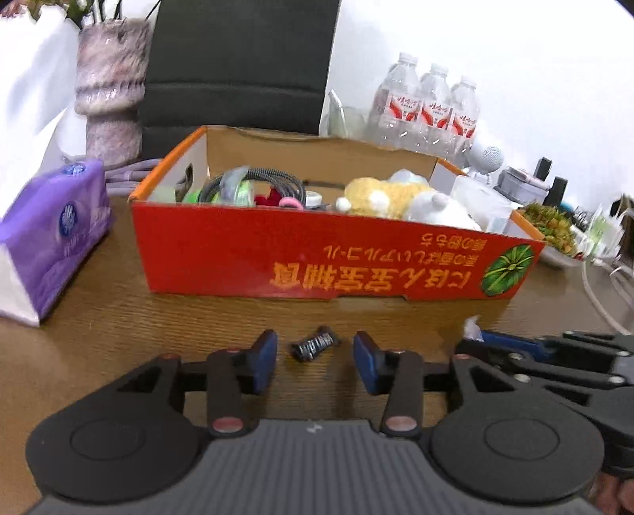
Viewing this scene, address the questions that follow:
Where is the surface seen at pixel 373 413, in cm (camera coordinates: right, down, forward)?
(3.1, 8.0, 14.5)

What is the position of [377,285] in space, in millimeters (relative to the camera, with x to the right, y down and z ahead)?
(43, 14, 208)

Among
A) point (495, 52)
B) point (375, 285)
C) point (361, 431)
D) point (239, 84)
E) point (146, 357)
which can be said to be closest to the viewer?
point (361, 431)

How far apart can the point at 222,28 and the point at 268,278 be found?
349 mm

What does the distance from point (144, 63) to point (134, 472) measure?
504 mm

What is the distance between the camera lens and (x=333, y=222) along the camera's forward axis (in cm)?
16.7

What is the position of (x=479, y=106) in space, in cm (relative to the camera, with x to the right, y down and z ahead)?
(33.2, -32.6, 47.2)

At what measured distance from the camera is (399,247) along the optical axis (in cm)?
18.6

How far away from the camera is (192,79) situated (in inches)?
12.44

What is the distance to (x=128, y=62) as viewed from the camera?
0.288 m

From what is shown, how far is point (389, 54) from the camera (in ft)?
1.357

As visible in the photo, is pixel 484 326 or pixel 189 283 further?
pixel 484 326

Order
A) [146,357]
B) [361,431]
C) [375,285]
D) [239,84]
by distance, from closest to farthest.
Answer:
1. [361,431]
2. [146,357]
3. [375,285]
4. [239,84]

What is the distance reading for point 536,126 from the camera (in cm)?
49.4

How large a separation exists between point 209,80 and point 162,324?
32.8 centimetres

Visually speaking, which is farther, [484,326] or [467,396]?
[484,326]

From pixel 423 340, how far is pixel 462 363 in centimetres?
11.0

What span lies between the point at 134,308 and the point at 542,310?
373mm

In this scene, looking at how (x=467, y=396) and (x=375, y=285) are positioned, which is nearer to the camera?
(x=467, y=396)

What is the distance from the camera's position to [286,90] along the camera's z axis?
1.129 feet

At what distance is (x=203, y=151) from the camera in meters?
0.317

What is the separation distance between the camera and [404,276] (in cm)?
20.5

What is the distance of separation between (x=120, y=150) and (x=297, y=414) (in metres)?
0.458
